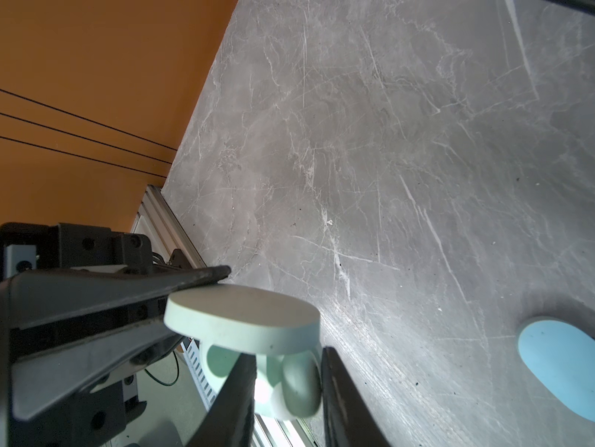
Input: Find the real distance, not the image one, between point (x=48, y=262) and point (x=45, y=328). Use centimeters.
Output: 4.0 cm.
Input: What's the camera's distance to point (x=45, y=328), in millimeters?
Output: 99 mm.
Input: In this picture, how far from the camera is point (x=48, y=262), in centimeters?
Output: 12.3 cm.
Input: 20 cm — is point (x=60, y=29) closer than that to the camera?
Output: No.
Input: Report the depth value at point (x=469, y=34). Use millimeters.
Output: 238 mm.
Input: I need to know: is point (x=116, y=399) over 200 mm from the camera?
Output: No.
